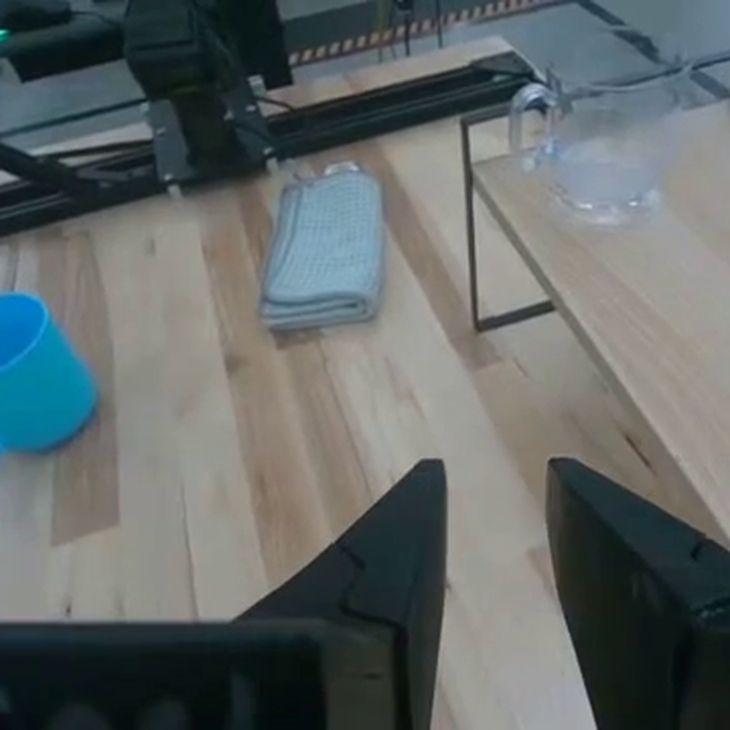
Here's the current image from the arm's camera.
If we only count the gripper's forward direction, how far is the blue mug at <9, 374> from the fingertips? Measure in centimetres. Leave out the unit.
30

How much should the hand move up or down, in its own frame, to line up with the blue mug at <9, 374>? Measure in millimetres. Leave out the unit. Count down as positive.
97

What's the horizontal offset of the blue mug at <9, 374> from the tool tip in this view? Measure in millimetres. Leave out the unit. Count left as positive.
286

